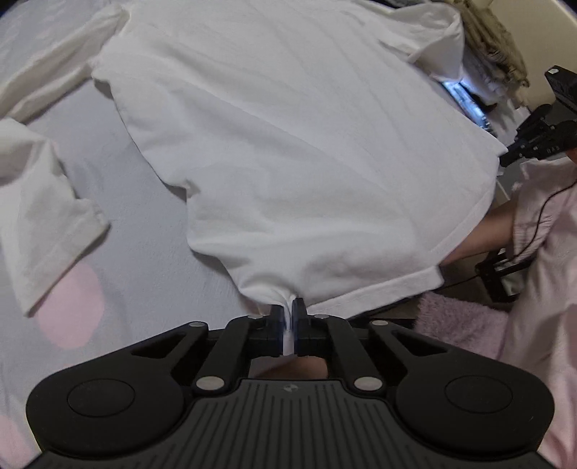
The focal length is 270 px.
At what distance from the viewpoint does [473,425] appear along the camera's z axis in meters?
0.038

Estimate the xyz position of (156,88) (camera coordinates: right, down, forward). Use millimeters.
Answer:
(-143, -164, 229)

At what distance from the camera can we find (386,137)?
29.2cm

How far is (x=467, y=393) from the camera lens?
0.049 meters

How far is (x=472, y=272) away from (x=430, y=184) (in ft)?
2.842

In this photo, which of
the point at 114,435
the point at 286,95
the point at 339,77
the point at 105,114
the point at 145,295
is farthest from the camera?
the point at 339,77

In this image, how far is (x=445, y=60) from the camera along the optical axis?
364 mm

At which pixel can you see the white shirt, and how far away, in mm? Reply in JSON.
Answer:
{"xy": [306, 151], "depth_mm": 225}

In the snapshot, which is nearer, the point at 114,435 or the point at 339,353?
the point at 114,435

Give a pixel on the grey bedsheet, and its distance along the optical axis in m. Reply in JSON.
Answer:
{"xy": [144, 231], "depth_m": 0.191}

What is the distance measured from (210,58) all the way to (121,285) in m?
0.282

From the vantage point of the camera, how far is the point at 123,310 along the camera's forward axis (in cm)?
17.0

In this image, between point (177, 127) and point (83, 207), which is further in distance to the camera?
point (177, 127)

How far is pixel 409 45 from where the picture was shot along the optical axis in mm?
442

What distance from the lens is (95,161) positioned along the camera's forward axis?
196 millimetres

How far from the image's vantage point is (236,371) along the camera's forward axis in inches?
2.71

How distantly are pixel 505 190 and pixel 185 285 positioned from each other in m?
1.507

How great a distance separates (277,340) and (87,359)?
16.8 centimetres

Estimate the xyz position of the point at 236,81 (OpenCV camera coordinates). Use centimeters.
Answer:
(-6.2, -18.5, 26.7)
